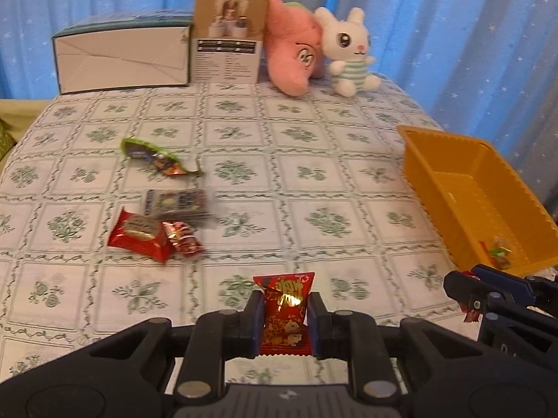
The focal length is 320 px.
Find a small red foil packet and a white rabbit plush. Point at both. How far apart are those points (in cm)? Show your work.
Small red foil packet: at (183, 238), depth ≈ 29.0 cm
White rabbit plush: at (349, 53), depth ≈ 54.7 cm
Offset across the image ≈ 40.5 cm
Depth offset = 54.7 - 29.0 = 25.7 cm
Total distance = √(offset across the image² + depth offset²) = √(40.5² + 25.7²) = 48.0 cm
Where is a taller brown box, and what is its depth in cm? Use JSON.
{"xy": [230, 38], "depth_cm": 50.9}
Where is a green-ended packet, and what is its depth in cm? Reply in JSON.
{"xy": [160, 157], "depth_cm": 35.7}
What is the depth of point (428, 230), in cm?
38.5
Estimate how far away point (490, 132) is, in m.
0.947
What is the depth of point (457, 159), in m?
0.478
